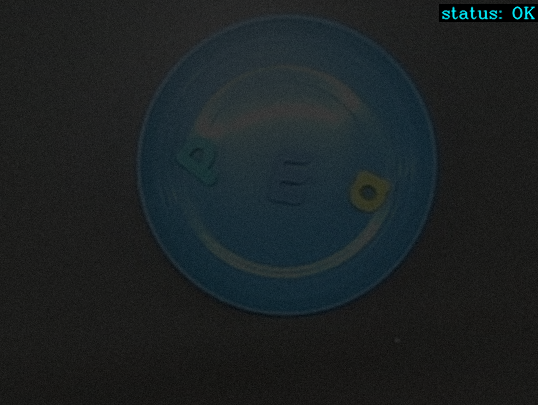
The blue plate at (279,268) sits 54.6 centimetres from the camera.
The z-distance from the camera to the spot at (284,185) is 54.8 centimetres.
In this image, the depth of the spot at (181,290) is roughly 55.1 centimetres.
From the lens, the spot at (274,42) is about 53.6 centimetres away.
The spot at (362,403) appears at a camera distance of 56.0 centimetres.
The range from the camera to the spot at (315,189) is 54.8 centimetres.
